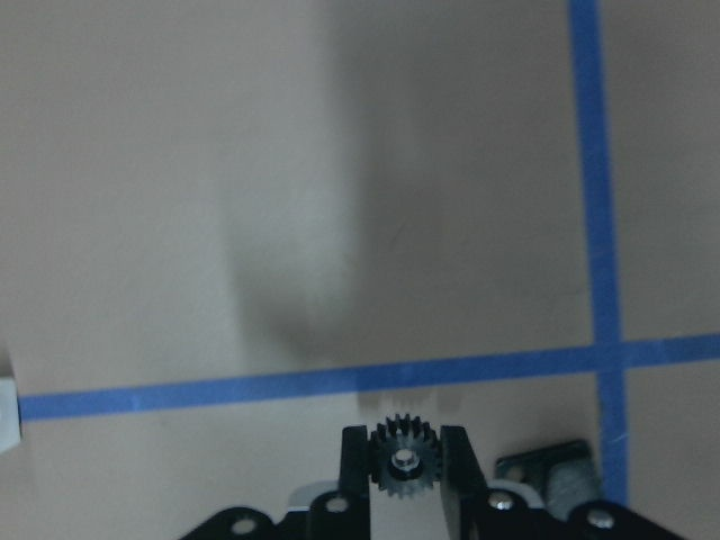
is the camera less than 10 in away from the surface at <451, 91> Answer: yes
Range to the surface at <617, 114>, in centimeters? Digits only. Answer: 16.9
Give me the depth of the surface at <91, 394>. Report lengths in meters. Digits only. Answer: 0.185
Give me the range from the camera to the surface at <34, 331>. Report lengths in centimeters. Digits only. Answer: 18.2
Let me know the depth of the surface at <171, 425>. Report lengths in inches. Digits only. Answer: 7.3
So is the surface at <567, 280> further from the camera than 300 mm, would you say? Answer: no
